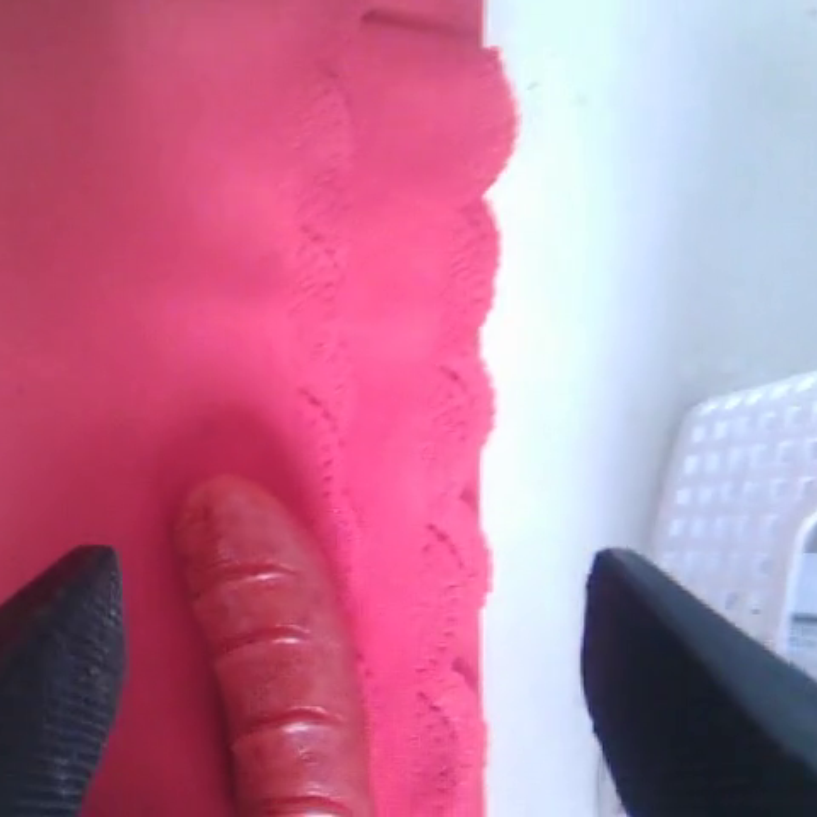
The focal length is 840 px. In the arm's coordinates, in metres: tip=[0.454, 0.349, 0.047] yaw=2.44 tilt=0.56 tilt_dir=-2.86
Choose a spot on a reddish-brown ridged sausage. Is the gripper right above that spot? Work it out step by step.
Reddish-brown ridged sausage: at (259, 656)
Going straight down, the gripper lands at: (273, 567)
Gap right in the picture ≈ -0.003 m
Gap up in the picture ≈ -0.017 m
Picture right, in the arm's axes = (cos(yaw), sin(yaw)) = (cos(2.44), sin(2.44)) = (-0.764, 0.645)
Picture up, in the arm's axes = (-sin(yaw), cos(yaw)) = (-0.645, -0.764)
Move = gap right × picture right + gap up × picture up = -0.003 × (-0.764, 0.645) + (-0.017) × (-0.645, -0.764) = (0.013, 0.011) m
Target = tip + move = (0.454, 0.349) + (0.013, 0.011) = (0.467, 0.360) m
Distance to move = √(0.013² + 0.011²) = 0.017 m
Lined up (within 0.02 m)? 0.017 < 0.02, so yes
